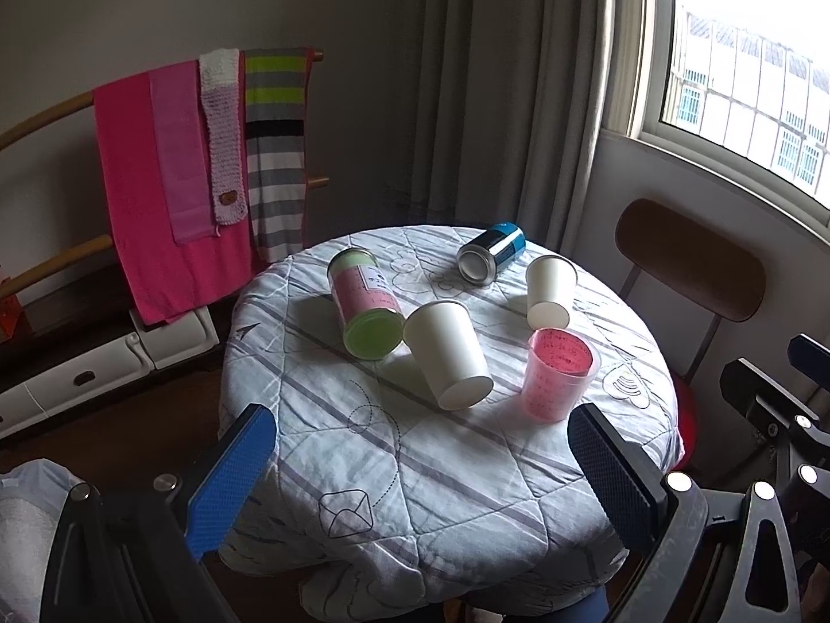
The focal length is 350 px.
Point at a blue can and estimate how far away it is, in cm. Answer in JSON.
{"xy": [492, 252], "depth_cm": 46.9}
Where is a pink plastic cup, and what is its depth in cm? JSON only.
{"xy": [558, 373], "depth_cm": 27.2}
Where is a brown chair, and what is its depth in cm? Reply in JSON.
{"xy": [691, 266], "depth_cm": 67.8}
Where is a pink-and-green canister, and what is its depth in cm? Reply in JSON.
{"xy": [364, 303], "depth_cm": 34.2}
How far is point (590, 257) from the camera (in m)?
1.007
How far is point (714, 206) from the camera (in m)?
0.648
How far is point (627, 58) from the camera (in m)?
0.674
